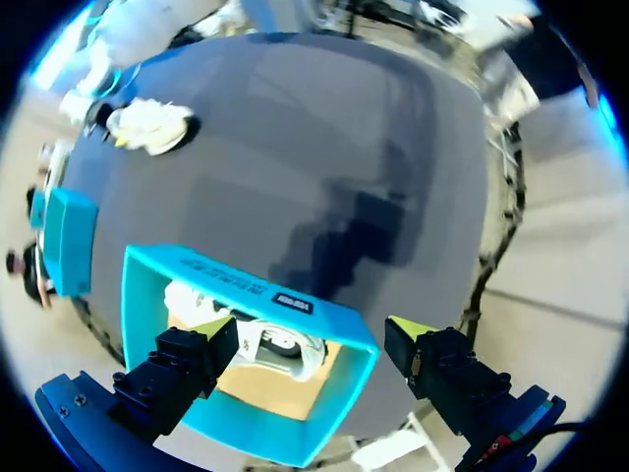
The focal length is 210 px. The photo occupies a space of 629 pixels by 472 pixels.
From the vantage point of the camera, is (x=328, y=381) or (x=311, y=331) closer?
(x=311, y=331)

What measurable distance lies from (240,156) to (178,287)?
0.858ft

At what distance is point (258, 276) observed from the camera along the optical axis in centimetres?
34.9

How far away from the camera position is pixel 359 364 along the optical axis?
0.745 ft

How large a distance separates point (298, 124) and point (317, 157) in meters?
0.084

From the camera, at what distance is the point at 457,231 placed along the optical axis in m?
0.339

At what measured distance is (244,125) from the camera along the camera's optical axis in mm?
358

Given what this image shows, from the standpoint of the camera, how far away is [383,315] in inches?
13.38

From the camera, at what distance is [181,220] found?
35.7 centimetres

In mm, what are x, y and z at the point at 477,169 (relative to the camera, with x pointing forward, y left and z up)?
(340, -370, 161)

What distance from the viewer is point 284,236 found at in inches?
13.75

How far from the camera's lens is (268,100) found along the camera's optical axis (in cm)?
35.8

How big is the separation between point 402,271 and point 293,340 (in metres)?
0.218

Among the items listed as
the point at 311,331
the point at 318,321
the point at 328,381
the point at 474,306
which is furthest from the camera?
the point at 474,306

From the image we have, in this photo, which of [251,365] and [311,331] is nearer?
[311,331]

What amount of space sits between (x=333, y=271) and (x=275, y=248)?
106 millimetres

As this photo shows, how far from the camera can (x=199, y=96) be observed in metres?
0.366

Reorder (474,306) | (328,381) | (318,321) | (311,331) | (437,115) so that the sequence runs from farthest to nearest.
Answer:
1. (474,306)
2. (437,115)
3. (328,381)
4. (318,321)
5. (311,331)

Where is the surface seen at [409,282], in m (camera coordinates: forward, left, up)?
(0.340, -0.173, -0.075)

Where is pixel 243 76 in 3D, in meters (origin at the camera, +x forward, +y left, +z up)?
(0.363, 0.168, 0.396)

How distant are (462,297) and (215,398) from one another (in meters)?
0.559

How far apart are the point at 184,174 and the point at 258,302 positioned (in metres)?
0.321

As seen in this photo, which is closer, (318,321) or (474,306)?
(318,321)
